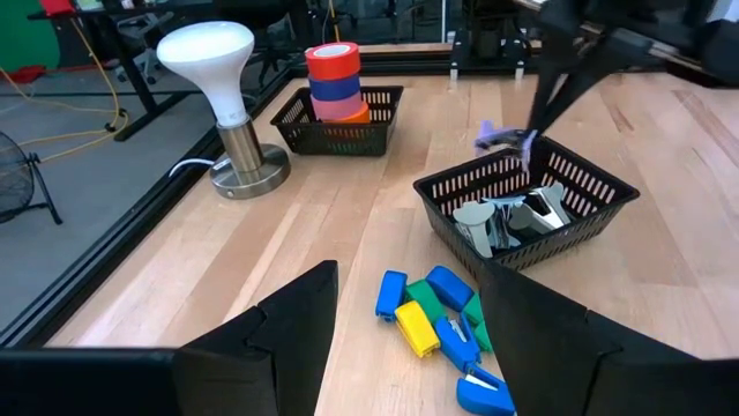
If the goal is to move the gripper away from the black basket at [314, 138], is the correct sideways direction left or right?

Right.

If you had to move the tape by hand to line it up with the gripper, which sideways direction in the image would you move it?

Right.

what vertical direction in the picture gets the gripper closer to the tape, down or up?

Up.

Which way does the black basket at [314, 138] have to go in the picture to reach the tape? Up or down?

Up.

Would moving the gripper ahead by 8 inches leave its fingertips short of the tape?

Yes.

